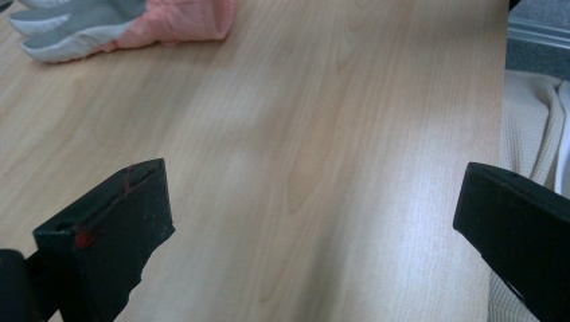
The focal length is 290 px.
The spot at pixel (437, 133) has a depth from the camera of 21.6 cm.
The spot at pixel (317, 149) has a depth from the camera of 21.8 cm.
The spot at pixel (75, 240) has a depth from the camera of 5.3 cm.
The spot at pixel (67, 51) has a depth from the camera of 26.0 cm.
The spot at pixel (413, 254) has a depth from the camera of 18.4 cm.
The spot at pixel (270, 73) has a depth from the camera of 25.0 cm.
